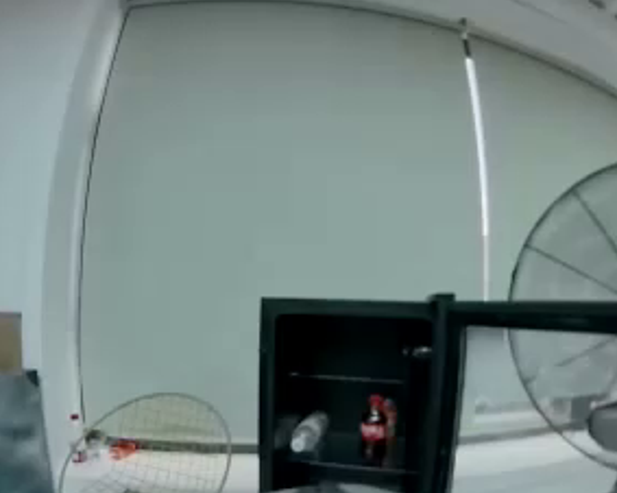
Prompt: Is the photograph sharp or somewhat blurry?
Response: Somewhat blurry.

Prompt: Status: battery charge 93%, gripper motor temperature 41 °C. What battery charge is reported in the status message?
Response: The reported battery charge is 93%.

Prompt: What's the depth of the red label at [373, 422] in this frame? Answer in m.
Response: 0.63 m

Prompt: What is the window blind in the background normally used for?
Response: Blocking or reducing incoming light.

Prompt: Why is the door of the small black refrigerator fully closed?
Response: It is not closed; it is open.

Prompt: Can you tell how much farther the camera is from point [463, 219] than from point [443, 459]? Answer in m.
Response: 0.90 m

Prompt: Where along the depth axis is point [188, 214], counting from the camera? Answer in m.
Response: 1.28 m

